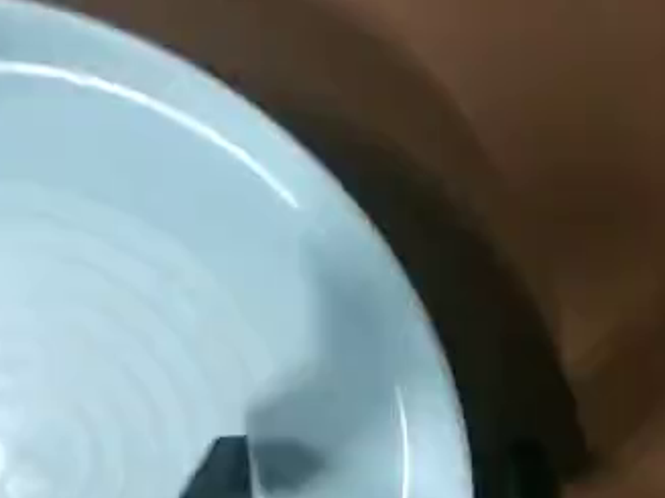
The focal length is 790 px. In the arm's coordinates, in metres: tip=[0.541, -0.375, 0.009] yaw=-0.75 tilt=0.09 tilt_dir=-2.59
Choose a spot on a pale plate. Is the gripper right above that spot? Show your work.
Pale plate: at (64, 267)
Where the gripper would land: (384, 459)
Error right in the image ≈ -0.062 m
Error up in the image ≈ 0.040 m
Image right, in the arm's axes = (cos(yaw), sin(yaw)) = (cos(-0.75), sin(-0.75)) = (0.732, -0.682)
Image up, in the arm's axes = (-sin(yaw), cos(yaw)) = (0.682, 0.732)
Move = error right × image right + error up × image up = -0.062 × (0.732, -0.682) + 0.040 × (0.682, 0.732) = (-0.018, 0.072) m
Target = tip + move = (0.541, -0.375) + (-0.018, 0.072) = (0.523, -0.303) m
Length of the move = √((-0.018)² + 0.072²) = 0.074 m
Lined up (within 0.02 m)? 0.074 ≥ 0.02, so no
